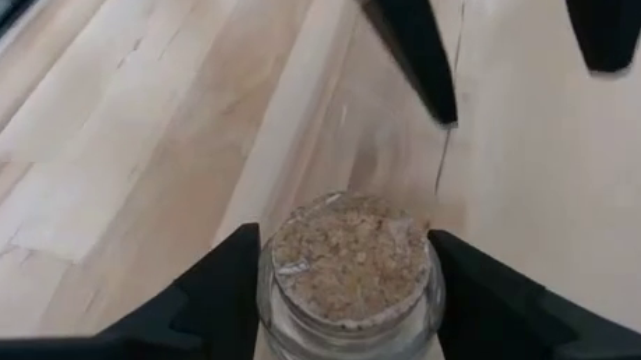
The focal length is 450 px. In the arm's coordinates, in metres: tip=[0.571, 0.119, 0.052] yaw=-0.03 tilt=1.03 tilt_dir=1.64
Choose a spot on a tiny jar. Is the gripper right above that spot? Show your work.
Tiny jar: at (349, 282)
Where the gripper would land: (348, 248)
Error right in the image ≈ 0.002 m
Error up in the image ≈ -0.018 m
Image right, in the arm's axes = (cos(yaw), sin(yaw)) = (cos(-0.03), sin(-0.03)) = (1.000, -0.030)
Image up, in the arm's axes = (-sin(yaw), cos(yaw)) = (0.030, 1.000)
Move = error right × image right + error up × image up = 0.002 × (1.000, -0.030) + (-0.018) × (0.030, 1.000) = (0.001, -0.018) m
Target = tip + move = (0.571, 0.119) + (0.001, -0.018) = (0.572, 0.101) m
Length of the move = √(0.001² + (-0.018)²) = 0.018 m
Lined up (within 0.02 m)? 0.018 < 0.02, so yes
